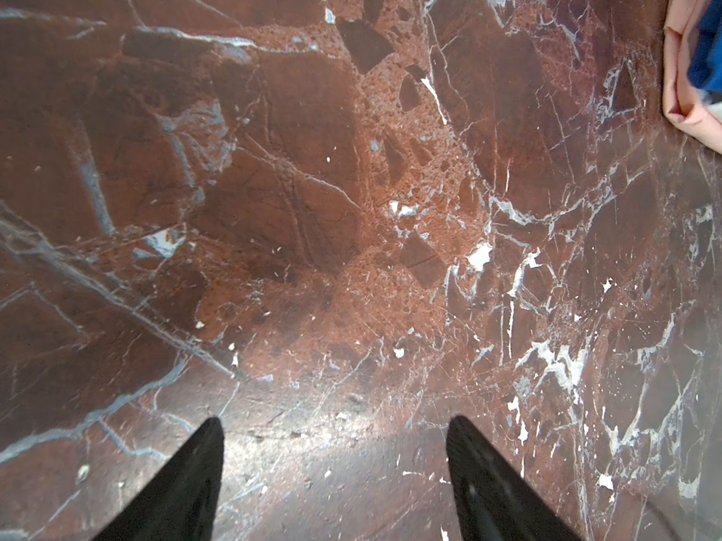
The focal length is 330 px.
Operator: tool tip to the marble @ (333, 205), distance please
[A] 15.1 inches
[B] 1.8 inches
[C] 3.7 inches
[D] 7.5 inches
Robot: [C] 3.7 inches
